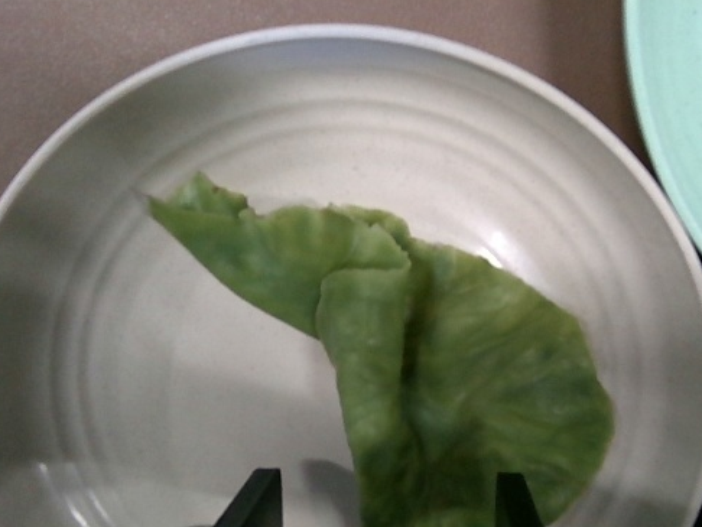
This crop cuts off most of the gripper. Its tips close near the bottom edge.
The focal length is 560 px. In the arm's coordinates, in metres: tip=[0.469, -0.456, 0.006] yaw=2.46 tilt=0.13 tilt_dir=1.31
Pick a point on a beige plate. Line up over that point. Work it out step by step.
Beige plate: pixel (94, 383)
Going straight down, the gripper lands at: (388, 513)
Gap right in the picture ~ -0.081 m
Gap up in the picture ~ 0.043 m
Picture right, in the arm's axes = (cos(yaw), sin(yaw)) = (cos(2.46), sin(2.46)) = (-0.777, 0.630)
Picture up, in the arm's axes = (-sin(yaw), cos(yaw)) = (-0.630, -0.777)
Move = gap right * picture right + gap up * picture up = -0.081 * (-0.777, 0.630) + 0.043 * (-0.630, -0.777) = (0.036, -0.084) m
Target = tip + move = (0.469, -0.456) + (0.036, -0.084) = (0.505, -0.540) m
Length of the move = sqrt(0.036**2 + (-0.084)**2) = 0.091 m
Lined up to begin with (within 0.02 m)? 0.091 >= 0.02, so no
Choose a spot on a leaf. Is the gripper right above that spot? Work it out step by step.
Leaf: pixel (448, 376)
Going straight down, the gripper lands at: (388, 513)
Gap right in the picture ~ 0.018 m
Gap up in the picture ~ 0.044 m
Picture right, in the arm's axes = (cos(yaw), sin(yaw)) = (cos(2.46), sin(2.46)) = (-0.777, 0.630)
Picture up, in the arm's axes = (-sin(yaw), cos(yaw)) = (-0.630, -0.777)
Move = gap right * picture right + gap up * picture up = 0.018 * (-0.777, 0.630) + 0.044 * (-0.630, -0.777) = (-0.042, -0.023) m
Target = tip + move = (0.469, -0.456) + (-0.042, -0.023) = (0.427, -0.479) m
Length of the move = sqrt((-0.042)**2 + (-0.023)**2) = 0.048 m
Lined up (within 0.02 m)? 0.048 >= 0.02, so no
